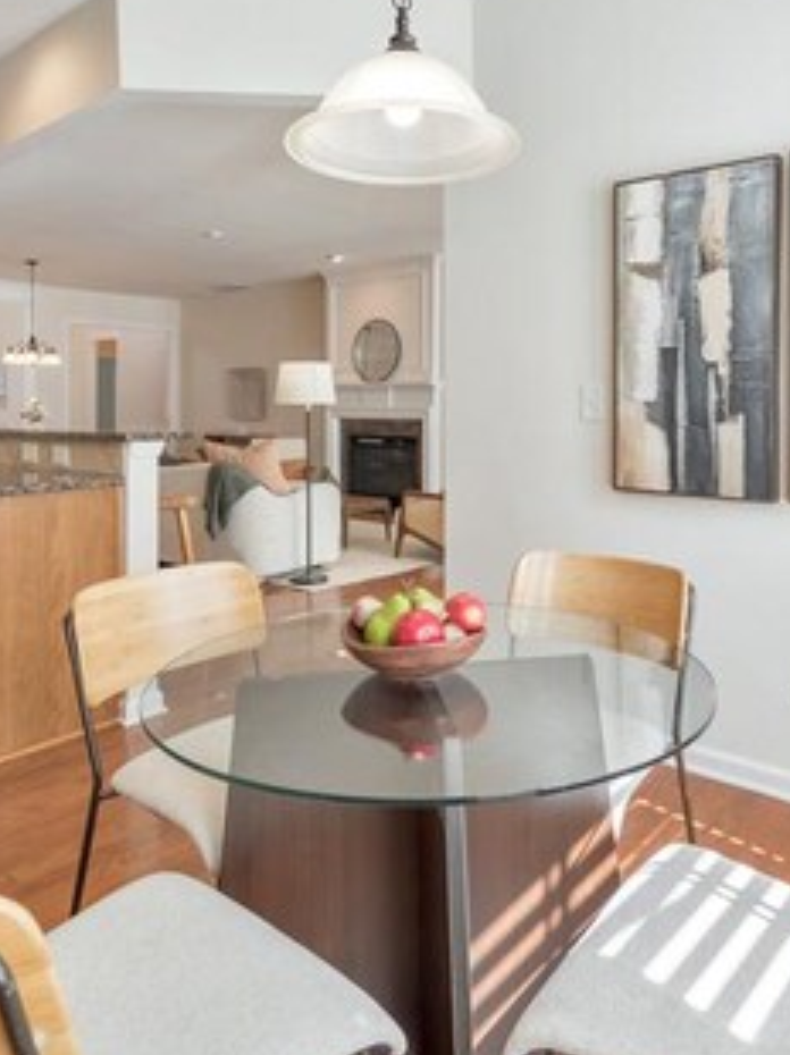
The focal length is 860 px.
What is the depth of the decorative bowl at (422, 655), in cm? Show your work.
Edges: (343, 648), (481, 646)
Real span ≈ 23.4 cm
Span in the image = √((481 − 343)² + (648 − 646)²) = 138 px
Depth = focal length × real span / span in the image = 860 × 23.4 / 138 = 145.8 cm
